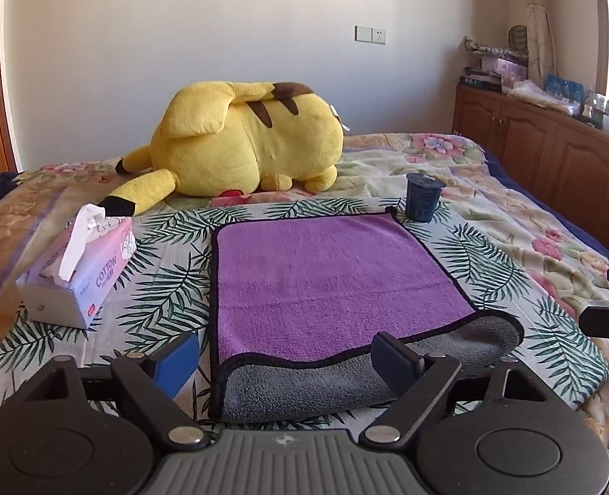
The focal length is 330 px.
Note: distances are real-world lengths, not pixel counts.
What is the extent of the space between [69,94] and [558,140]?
221.6 centimetres

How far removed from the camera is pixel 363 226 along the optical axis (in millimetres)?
478

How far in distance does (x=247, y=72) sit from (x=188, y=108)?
1056 millimetres

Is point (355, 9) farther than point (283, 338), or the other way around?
point (355, 9)

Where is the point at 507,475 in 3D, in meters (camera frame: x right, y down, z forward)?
(0.038, 0.041, 0.041)

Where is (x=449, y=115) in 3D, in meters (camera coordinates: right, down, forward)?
(0.856, -0.776, 1.715)

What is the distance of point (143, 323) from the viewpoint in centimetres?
29.2

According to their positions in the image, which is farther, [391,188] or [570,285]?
[391,188]

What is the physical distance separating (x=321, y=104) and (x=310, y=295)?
1.429 feet

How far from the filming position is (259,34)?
4.275ft

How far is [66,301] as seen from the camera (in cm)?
25.4

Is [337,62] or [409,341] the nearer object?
[409,341]

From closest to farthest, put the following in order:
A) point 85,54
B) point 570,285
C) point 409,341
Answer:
point 409,341 → point 570,285 → point 85,54

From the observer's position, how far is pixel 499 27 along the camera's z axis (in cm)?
144.4

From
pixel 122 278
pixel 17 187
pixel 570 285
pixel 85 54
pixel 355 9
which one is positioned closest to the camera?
pixel 122 278

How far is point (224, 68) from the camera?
1.353m

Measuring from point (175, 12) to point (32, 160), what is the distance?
105.2cm

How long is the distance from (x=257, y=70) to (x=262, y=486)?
5.322 ft

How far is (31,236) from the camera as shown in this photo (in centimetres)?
41.8

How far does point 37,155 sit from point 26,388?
6.119 feet

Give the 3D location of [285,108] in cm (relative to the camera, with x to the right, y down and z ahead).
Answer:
(-3.3, -26.5, 59.8)

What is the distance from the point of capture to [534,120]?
1147 millimetres

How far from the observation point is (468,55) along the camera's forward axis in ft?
4.983
